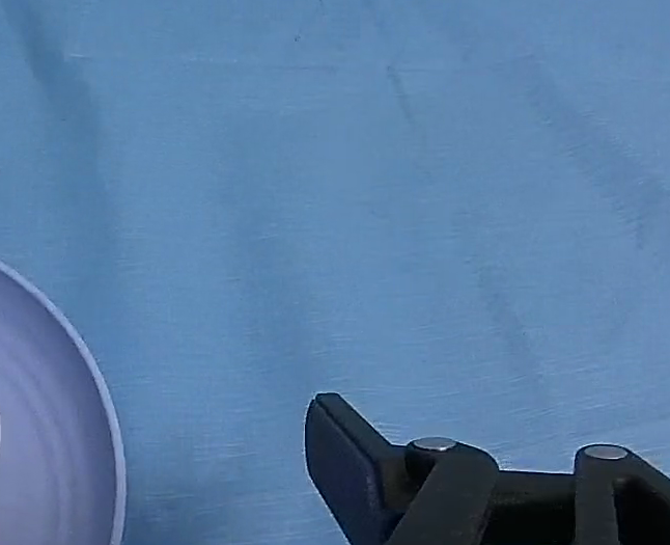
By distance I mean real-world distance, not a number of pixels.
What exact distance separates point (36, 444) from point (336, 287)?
0.13 meters

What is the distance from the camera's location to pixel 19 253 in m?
0.27

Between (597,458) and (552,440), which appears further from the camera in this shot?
(552,440)

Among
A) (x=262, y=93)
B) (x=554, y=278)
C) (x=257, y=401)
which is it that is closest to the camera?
(x=257, y=401)

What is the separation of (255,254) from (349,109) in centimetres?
10.7

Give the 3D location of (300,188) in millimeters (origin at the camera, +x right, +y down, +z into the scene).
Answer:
(-14, -35, 325)

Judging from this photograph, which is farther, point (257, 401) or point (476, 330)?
point (476, 330)

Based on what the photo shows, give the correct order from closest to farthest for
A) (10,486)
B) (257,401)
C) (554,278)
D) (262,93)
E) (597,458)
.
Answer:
1. (597,458)
2. (10,486)
3. (257,401)
4. (554,278)
5. (262,93)

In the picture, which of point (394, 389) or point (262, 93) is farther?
point (262, 93)

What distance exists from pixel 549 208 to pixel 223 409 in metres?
0.18

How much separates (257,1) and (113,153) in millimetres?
151

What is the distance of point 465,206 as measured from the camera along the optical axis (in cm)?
34.0

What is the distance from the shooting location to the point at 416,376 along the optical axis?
275 millimetres

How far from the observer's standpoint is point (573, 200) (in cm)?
35.8

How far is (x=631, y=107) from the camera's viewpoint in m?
0.42

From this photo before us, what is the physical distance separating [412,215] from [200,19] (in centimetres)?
16.4

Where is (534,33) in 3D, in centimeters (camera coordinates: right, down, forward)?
(12.9, -14.3, 45.5)

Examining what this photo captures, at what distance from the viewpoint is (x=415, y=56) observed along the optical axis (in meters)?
0.41

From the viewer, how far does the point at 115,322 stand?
0.26 meters

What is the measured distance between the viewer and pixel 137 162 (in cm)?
31.5

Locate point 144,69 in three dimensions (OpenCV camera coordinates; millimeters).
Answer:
(-90, -99, 357)

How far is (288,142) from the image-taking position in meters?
0.34

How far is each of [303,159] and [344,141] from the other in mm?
25
